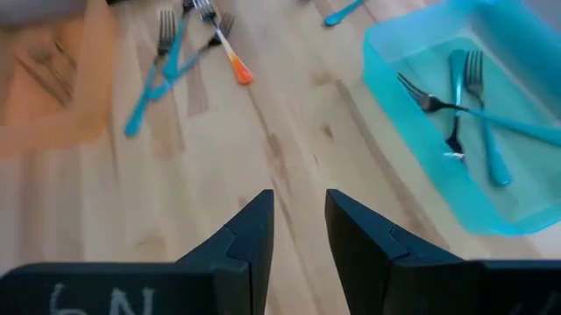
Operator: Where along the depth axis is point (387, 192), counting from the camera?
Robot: 310 millimeters.
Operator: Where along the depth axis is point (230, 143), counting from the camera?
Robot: 352 millimeters.
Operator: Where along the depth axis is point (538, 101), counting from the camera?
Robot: 337 millimeters.
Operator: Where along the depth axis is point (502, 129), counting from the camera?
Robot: 328 millimeters.
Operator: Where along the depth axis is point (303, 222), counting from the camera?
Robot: 304 millimeters.
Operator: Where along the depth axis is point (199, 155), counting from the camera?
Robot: 349 millimeters.
